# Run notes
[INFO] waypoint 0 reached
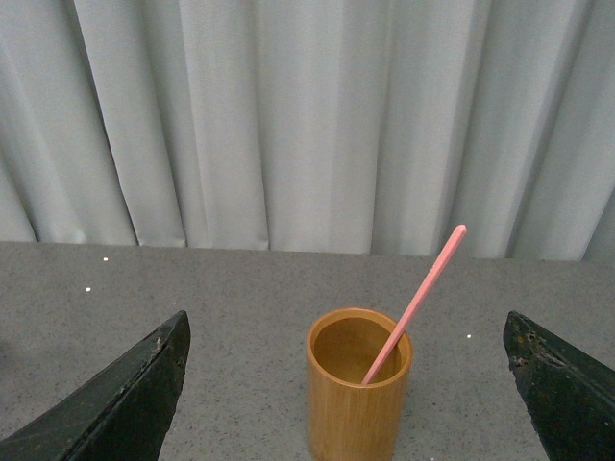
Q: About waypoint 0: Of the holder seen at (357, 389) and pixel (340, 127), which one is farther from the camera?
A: pixel (340, 127)
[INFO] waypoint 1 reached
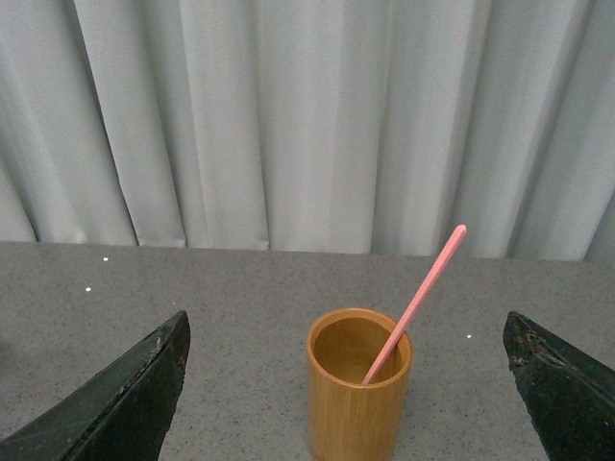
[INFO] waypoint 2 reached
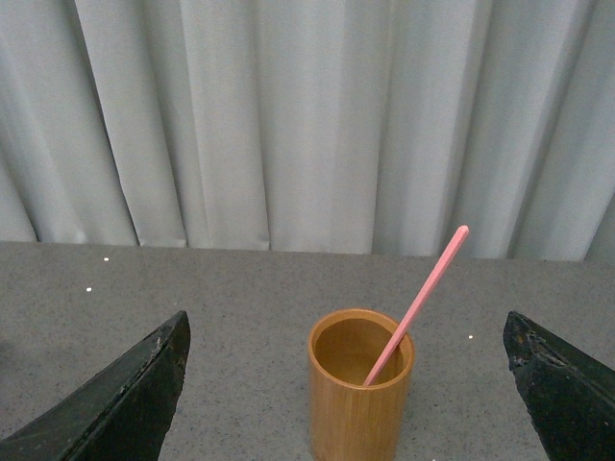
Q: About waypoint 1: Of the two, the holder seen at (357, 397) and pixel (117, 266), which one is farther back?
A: pixel (117, 266)
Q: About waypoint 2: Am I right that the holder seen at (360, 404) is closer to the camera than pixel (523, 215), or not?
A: yes
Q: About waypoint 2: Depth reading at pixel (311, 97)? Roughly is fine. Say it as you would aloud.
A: fifty-two centimetres
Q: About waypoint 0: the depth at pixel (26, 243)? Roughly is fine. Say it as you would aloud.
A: sixty-five centimetres
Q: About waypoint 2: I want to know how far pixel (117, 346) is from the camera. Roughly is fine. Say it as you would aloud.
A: forty-six centimetres
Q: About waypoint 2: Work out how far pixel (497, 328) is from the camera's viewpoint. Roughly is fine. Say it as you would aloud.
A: forty-eight centimetres
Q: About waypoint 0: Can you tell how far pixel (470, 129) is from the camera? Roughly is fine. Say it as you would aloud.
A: fifty-eight centimetres
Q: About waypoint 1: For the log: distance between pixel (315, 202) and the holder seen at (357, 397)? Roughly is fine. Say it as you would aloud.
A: thirty-seven centimetres
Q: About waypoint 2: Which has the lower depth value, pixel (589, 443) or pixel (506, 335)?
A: pixel (589, 443)
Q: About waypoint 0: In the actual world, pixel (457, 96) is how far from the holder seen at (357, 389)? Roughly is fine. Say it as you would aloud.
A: forty-two centimetres
